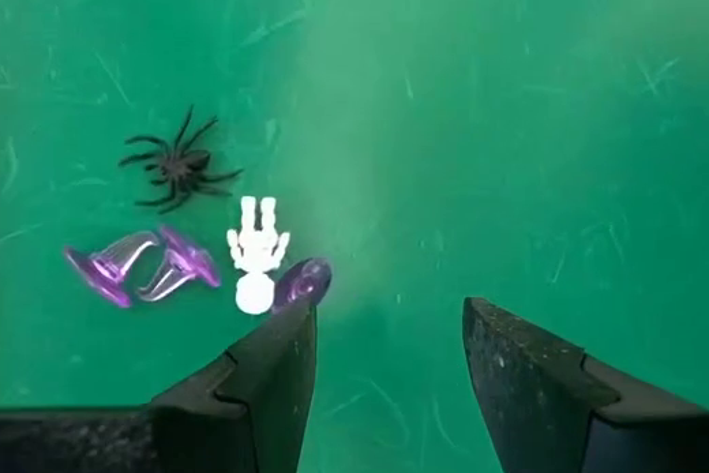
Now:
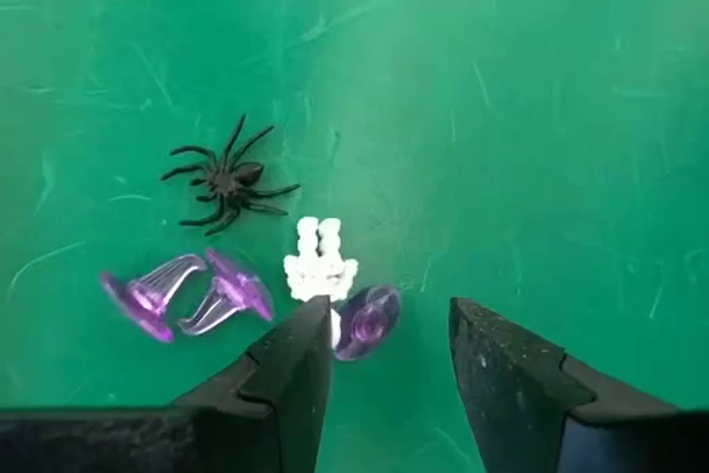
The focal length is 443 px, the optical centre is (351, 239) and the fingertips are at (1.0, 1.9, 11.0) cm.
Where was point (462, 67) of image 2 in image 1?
[390, 66]
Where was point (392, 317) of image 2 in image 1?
[325, 283]
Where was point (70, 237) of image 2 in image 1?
[35, 217]
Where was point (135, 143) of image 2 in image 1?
[94, 134]
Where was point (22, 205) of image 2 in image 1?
out of view
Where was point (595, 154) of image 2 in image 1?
[505, 142]
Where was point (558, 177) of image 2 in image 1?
[473, 162]
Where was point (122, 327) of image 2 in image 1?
[84, 295]
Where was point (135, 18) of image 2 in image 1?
[92, 21]
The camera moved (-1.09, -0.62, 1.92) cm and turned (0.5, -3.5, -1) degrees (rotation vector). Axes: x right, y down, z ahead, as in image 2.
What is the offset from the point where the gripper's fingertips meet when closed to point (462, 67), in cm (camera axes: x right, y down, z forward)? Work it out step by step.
Same point in image 1: (390, 66)
Lens distortion: small
Corrected for the turn = (390, 66) rotated by (-0.5, 3.5, 1) degrees = (420, 70)
Disparity in x = 420 - 462 = -42 px
Pixels from centre = 420 - 351 = 69 px
Depth = (focal length * move right - pixels from centre * move ahead) / disparity = (443 * (-1.09) - 69 * 1.92) / (-42) = (-482.87 - 132.48) / (-42) = -615.35 / (-42) = 14.7 cm
Right of the camera = (x - centre x) * depth / focal length = (462 - 351) * 14.7 / 443 = 3.7 cm
Down from the camera = (y - centre y) * depth / focal length = (67 - 239) * 14.7 / 443 = -5.7 cm
From the fingertips = (right, down, depth) - fingertips = (3.7, -5.7, 14.7) - (1.0, 1.9, 11.0) = (2.7, -7.6, 3.7) cm
Between the fingers? no
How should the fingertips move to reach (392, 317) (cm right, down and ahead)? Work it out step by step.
Same point in image 1: (325, 283)
Lens distortion: small
Corrected for the turn = (325, 283) rotated by (-0.5, 3.5, 1) degrees = (351, 287)
Disparity in x = 351 - 392 = -41 px
Pixels from centre = 351 - 351 = 0 px
Depth = (focal length * move right - pixels from centre * move ahead) / disparity = (443 * (-1.09) - 0 * 1.92) / (-41) = (-482.87 - 0) / (-41) = -482.87 / (-41) = 11.8 cm
Right of the camera = (x - centre x) * depth / focal length = (392 - 351) * 11.8 / 443 = 1.1 cm
Down from the camera = (y - centre y) * depth / focal length = (317 - 239) * 11.8 / 443 = 2.1 cm
From the fingertips = (right, down, depth) - fingertips = (1.1, 2.1, 11.8) - (1.0, 1.9, 11.0) = (0.1, 0.2, 0.8) cm
Between the fingers? maybe
